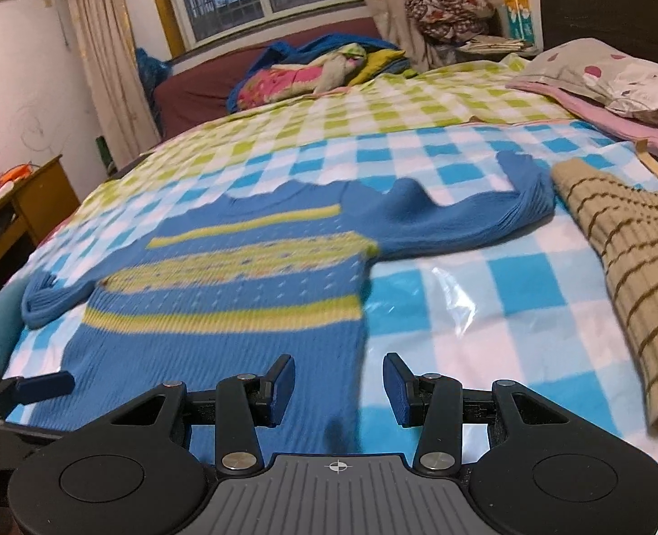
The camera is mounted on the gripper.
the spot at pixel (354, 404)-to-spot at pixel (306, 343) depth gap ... 1.7 inches
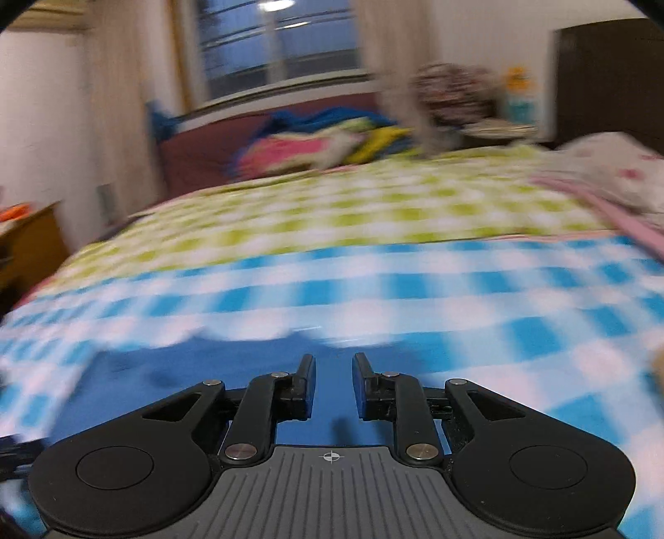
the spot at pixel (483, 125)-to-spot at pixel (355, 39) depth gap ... 19.7 inches
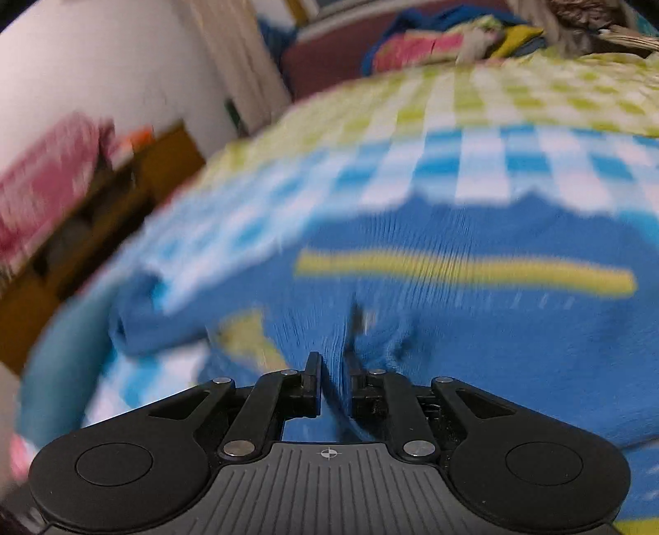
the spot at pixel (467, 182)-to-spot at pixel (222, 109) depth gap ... 67.7 inches
